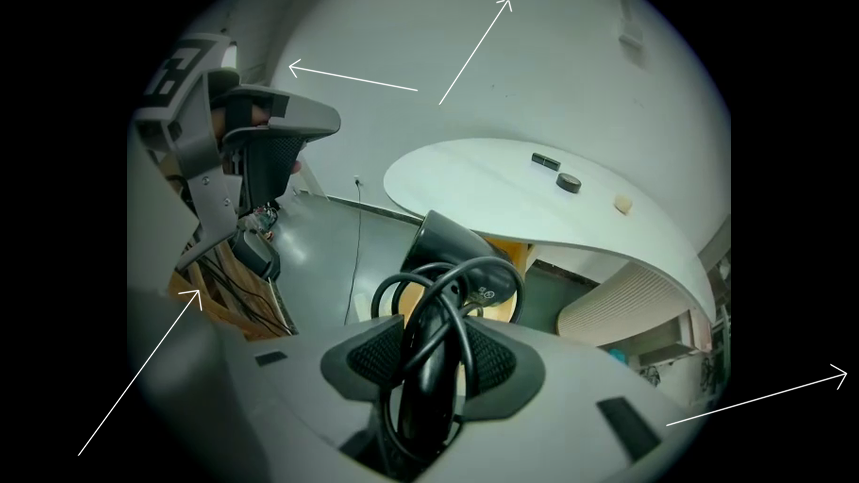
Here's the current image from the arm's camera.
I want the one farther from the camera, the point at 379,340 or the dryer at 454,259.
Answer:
The dryer at 454,259
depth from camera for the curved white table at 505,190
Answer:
210 mm
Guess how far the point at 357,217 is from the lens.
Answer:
1587 mm
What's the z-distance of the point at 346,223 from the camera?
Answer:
1567 mm
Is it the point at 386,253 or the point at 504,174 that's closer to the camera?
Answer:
The point at 504,174
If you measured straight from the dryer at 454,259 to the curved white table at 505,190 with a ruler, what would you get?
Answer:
169 mm
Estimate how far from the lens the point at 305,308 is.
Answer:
949 mm
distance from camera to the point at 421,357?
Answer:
86 mm
